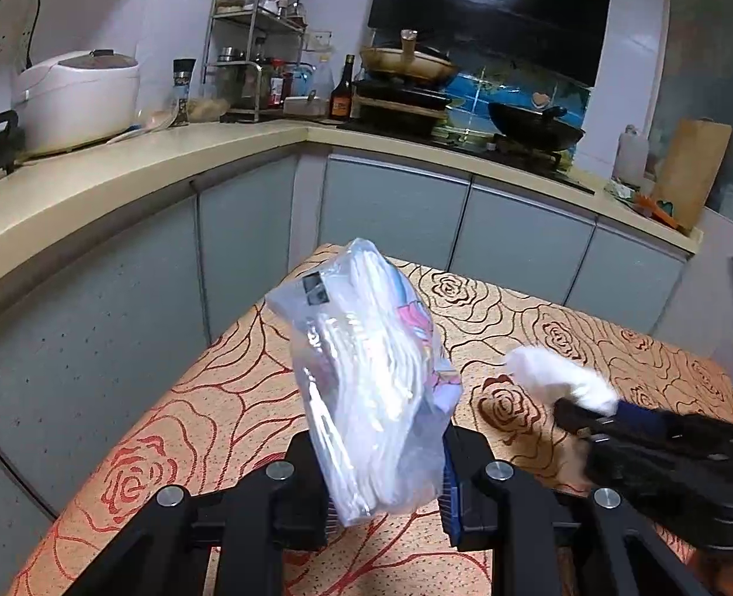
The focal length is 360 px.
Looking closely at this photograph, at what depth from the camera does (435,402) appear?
3.51 inches

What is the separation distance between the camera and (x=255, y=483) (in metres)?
0.069

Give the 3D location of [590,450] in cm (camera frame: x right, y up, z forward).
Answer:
(8.8, -5.9, 11.3)

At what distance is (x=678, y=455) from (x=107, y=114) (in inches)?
34.47

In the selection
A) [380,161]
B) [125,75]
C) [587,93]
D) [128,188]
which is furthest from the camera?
[587,93]

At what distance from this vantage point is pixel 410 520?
6.71 inches

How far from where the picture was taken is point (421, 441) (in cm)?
8.0

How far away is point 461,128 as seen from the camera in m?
1.254

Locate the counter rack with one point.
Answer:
(256, 32)

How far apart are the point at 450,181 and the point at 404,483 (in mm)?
858

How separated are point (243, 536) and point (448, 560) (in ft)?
0.493

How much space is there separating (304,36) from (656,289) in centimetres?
154.3

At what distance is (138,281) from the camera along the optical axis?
39.8 cm

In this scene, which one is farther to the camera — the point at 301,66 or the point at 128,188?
the point at 301,66

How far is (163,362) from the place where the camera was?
47.9cm

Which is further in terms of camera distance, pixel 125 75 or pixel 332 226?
pixel 332 226

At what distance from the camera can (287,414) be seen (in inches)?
8.92

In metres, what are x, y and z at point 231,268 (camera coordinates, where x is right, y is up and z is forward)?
(-0.260, 0.059, 0.661)
